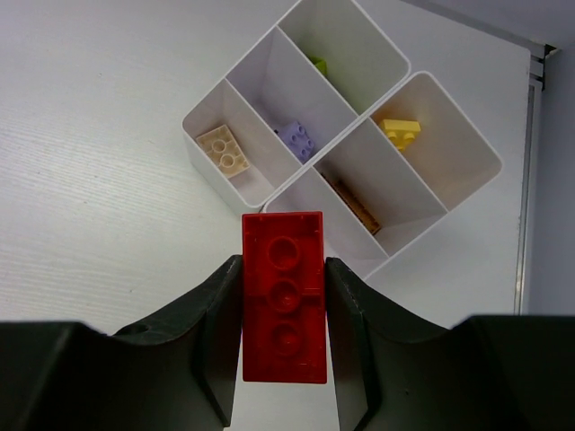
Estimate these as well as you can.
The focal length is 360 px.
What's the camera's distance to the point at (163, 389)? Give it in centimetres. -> 5.6 centimetres
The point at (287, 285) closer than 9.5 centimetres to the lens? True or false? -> false
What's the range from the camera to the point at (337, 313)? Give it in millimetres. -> 102 millimetres
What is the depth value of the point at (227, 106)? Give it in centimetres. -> 30.0 centimetres
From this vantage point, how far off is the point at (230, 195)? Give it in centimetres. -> 30.0 centimetres
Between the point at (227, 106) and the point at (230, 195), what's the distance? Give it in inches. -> 3.0 inches
